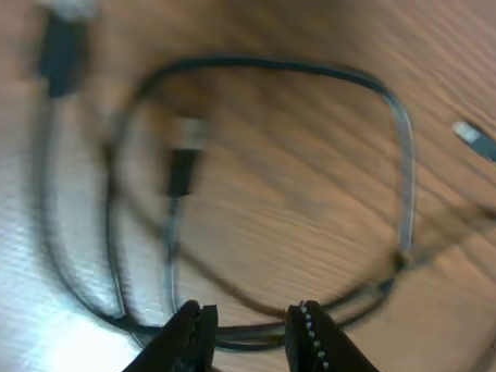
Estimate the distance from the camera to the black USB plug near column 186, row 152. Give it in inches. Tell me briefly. 6.0 inches or so.
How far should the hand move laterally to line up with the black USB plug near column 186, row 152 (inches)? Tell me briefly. About 1.1 inches left.
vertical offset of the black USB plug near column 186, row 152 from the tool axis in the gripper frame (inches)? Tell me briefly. Nudge it 0.9 inches up.
